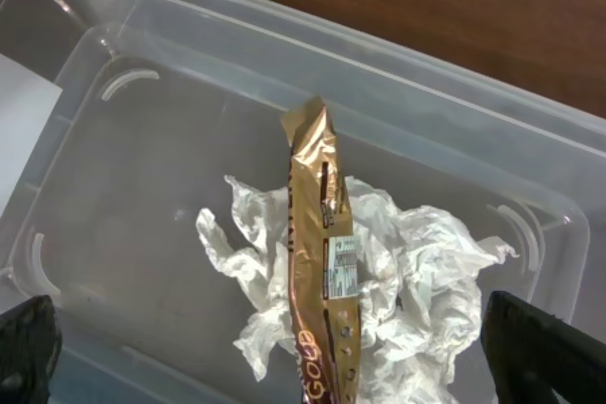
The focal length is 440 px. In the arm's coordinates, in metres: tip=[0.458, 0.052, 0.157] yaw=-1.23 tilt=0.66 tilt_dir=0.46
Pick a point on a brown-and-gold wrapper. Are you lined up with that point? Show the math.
Brown-and-gold wrapper: at (322, 256)
Spot straight below the gripper: (292, 282)
Gap right in the picture ≈ 0.014 m
Gap up in the picture ≈ 0.012 m
Picture right, in the arm's axes = (cos(yaw), sin(yaw)) = (cos(-1.23), sin(-1.23)) = (0.334, -0.942)
Picture up, in the arm's axes = (-sin(yaw), cos(yaw)) = (0.942, 0.334)
Move = gap right * picture right + gap up * picture up = 0.014 * (0.334, -0.942) + 0.012 * (0.942, 0.334) = (0.016, -0.009) m
Target = tip + move = (0.458, 0.052) + (0.016, -0.009) = (0.474, 0.043) m
Length of the move = sqrt(0.016^2 + (-0.009)^2) = 0.018 m
Lined up (within 0.02 m)? 0.018 < 0.02, so yes
